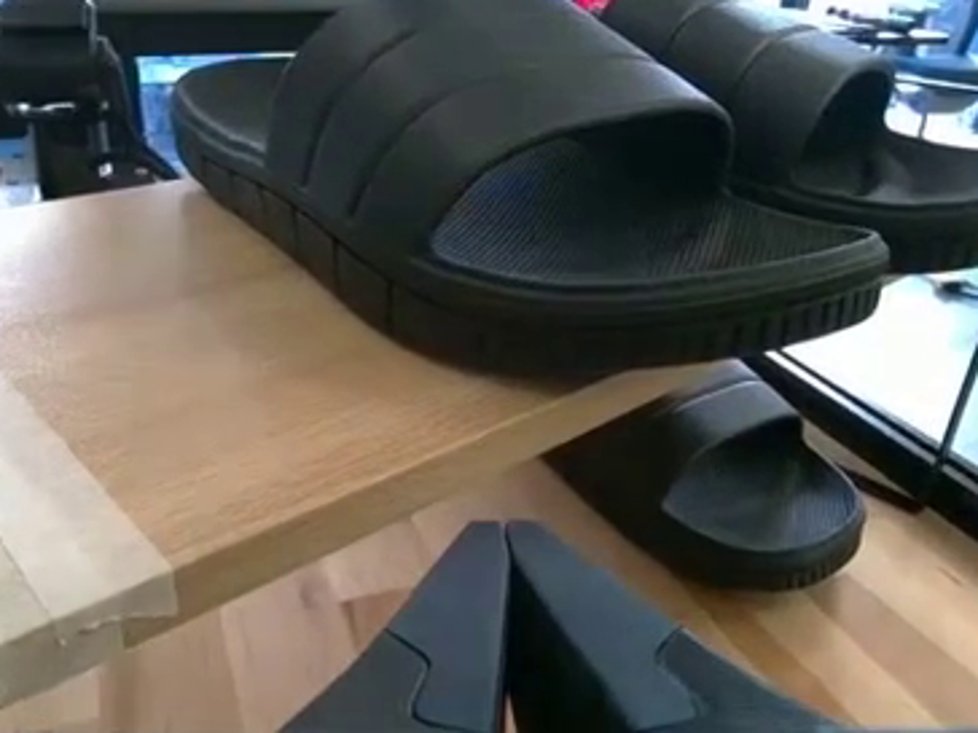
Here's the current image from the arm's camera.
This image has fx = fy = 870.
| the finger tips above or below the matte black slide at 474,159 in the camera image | below |
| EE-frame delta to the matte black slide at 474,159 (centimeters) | left by 0.2, up by 4.1 and forward by 8.4 |
